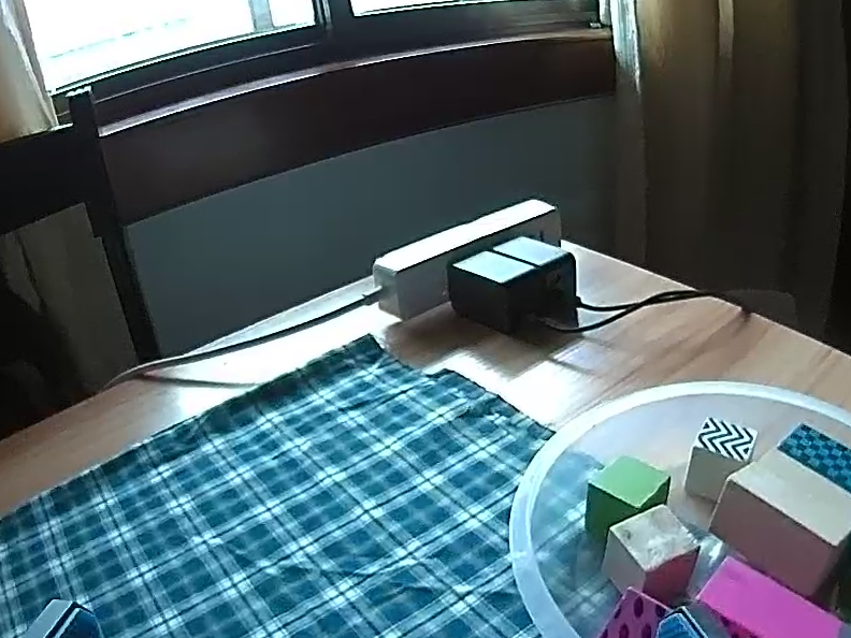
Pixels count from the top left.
> If this image were projected onto a thin screen and watched from in front of the screen, would the teal checkered block at pixel [830, 457] appear to the right or left of the black adapter at pixel [513, 283]?
right
> Switching sharp focus from the teal checkered block at pixel [830, 457] to the black adapter at pixel [513, 283], should the focus distance move nearer or farther?
farther
> If the camera photo were rotated 360 degrees, which side of the black adapter at pixel [513, 283] would the teal checkered block at pixel [830, 457] appear on: left or right?
right
> Is it correct to say that the black adapter at pixel [513, 283] sits farther from the camera than the teal checkered block at pixel [830, 457]?
yes
> To slide the plain wooden block at pixel [788, 520] away from the centre of the photo, which side of it should I push, left or right?
left
